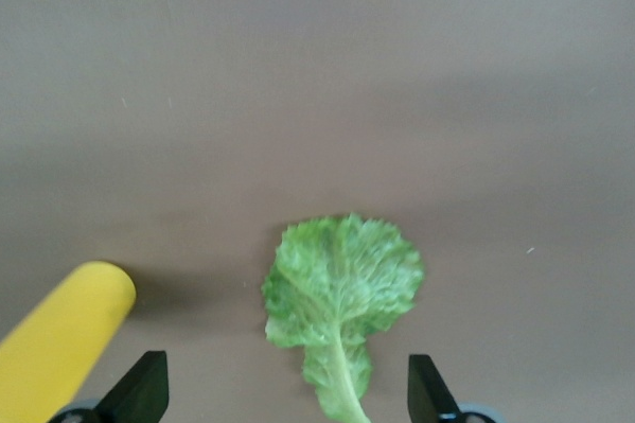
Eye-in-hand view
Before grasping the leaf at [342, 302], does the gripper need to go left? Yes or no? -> no
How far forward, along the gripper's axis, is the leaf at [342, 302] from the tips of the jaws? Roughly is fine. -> ~0.13 m
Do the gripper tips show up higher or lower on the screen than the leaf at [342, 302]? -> lower
